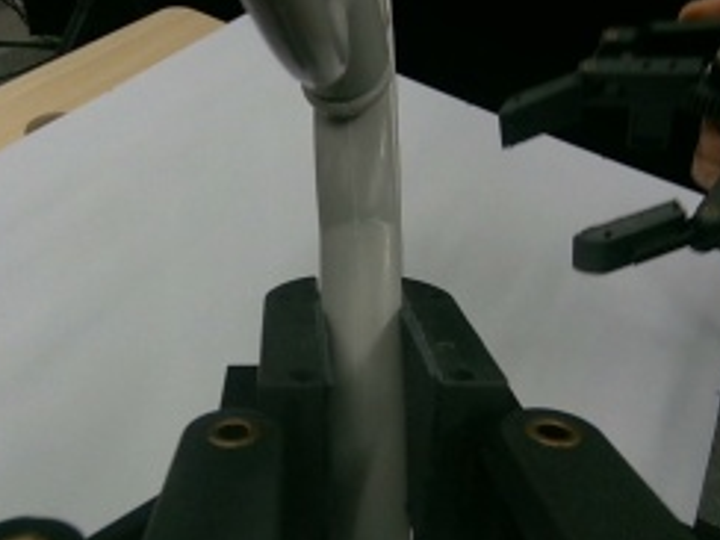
the spot at pixel (172,272) camera range = 0.397m.
depth of the spot at pixel (272,379) = 0.078m.
nearer item, the spot at pixel (10,187) vs the spot at pixel (706,75) = The spot at pixel (706,75).
distance between the spot at pixel (172,272) and the spot at pixel (706,75) = 0.298m.
closer to viewer the spot at pixel (190,160) vs the spot at pixel (370,408) = The spot at pixel (370,408).
d(the spot at pixel (370,408), the spot at pixel (458,219)) = 0.398m.
